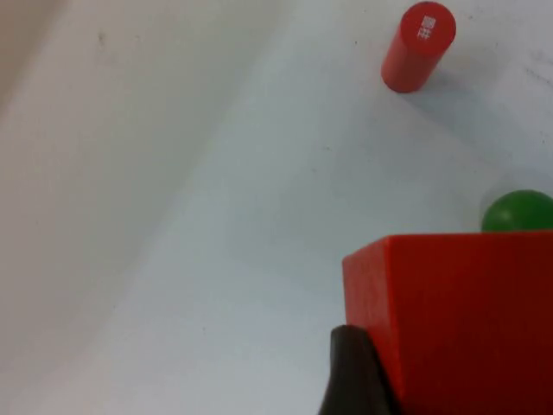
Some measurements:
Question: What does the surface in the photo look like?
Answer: It is a plain, pale grey-white surface with a few small marks.

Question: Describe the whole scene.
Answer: A large red block fills the lower right of the view, with a dark gripper part beside it at the bottom edge. A rounded green object is partly hidden behind the block. Farther up, a small red cylinder with a marking on its end sits on a pale surface.

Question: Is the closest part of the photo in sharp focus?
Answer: No, it looks blurry.

Question: What's the range from the camera to the block located at (466, 321)?
Answer: 9.5 cm

